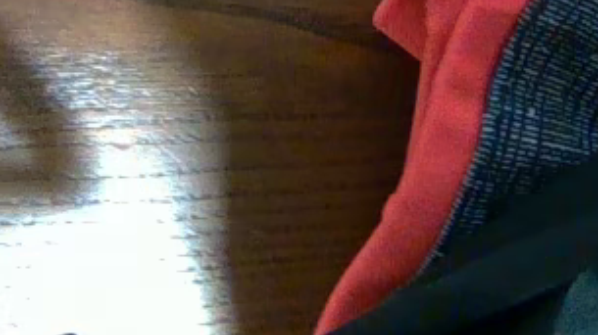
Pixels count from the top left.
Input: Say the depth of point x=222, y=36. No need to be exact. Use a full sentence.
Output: Measured from the camera, point x=222, y=36 is 5 inches away.
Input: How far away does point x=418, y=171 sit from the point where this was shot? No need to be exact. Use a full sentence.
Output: In camera coordinates, point x=418, y=171 has a depth of 4 inches.
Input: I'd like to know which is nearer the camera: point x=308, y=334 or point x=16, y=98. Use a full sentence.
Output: Of the two, point x=308, y=334 and point x=16, y=98, the one nearest the camera is point x=16, y=98.
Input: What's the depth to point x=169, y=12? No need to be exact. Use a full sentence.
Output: Relative to the camera, point x=169, y=12 sits at a depth of 5 inches.
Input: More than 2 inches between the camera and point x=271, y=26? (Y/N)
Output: Y
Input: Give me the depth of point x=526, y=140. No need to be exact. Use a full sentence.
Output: In this image, the depth of point x=526, y=140 is roughly 4 inches.
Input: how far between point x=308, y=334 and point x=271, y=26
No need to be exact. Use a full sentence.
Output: The vector from point x=308, y=334 to point x=271, y=26 has a length of 3 inches.
